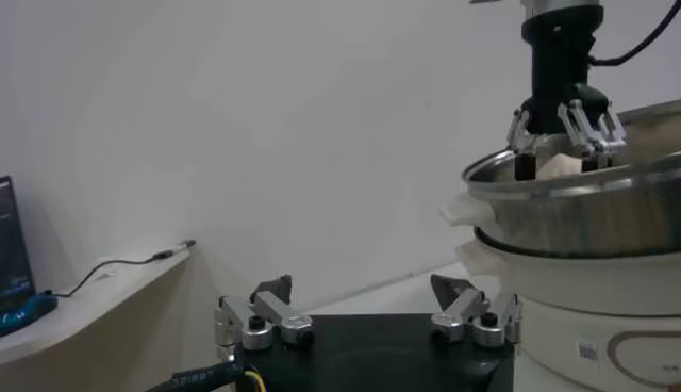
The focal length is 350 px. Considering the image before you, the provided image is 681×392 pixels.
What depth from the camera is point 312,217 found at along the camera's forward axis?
2.347 feet

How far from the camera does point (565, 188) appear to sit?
27.9 centimetres

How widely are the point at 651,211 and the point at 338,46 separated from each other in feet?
1.844

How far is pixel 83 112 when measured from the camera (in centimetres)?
68.8

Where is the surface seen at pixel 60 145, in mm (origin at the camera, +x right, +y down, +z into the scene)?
(-573, -109, 698)

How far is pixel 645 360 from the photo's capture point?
0.282 metres

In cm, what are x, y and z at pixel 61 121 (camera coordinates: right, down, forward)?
(-56.5, -15.4, 69.1)

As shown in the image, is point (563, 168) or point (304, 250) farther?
point (304, 250)

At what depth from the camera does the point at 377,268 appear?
0.732 metres

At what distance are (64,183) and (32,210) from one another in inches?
3.63

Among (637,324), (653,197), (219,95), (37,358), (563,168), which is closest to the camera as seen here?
(653,197)

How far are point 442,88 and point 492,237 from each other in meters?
0.394

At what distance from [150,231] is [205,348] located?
281 mm

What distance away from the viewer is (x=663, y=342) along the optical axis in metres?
0.272

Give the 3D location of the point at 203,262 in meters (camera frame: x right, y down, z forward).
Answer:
(-0.294, 0.133, 0.732)

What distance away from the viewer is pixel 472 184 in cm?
37.5

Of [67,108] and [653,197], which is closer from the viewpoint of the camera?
[653,197]

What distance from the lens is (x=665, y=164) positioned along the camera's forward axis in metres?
0.242

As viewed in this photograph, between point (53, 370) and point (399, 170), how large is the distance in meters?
0.875

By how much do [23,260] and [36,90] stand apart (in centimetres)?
33.4

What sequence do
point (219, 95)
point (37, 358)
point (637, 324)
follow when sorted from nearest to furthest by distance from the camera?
point (637, 324) → point (219, 95) → point (37, 358)

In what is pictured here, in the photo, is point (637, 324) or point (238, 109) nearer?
point (637, 324)

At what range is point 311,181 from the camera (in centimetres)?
70.4
